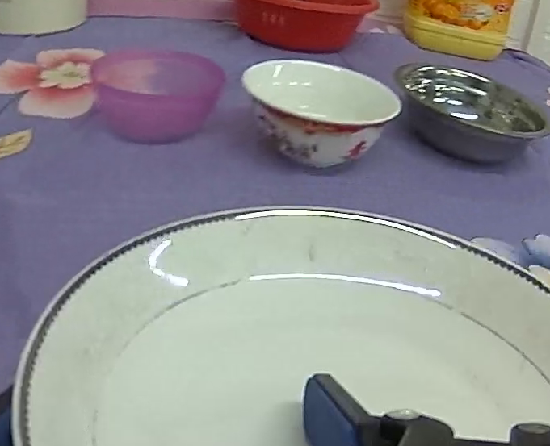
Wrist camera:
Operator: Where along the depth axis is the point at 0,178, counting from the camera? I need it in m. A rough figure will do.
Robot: 0.36
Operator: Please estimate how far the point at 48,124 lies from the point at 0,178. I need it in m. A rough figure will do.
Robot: 0.09
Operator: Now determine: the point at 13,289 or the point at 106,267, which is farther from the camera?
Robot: point at 13,289
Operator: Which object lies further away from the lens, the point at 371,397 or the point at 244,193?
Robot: point at 244,193
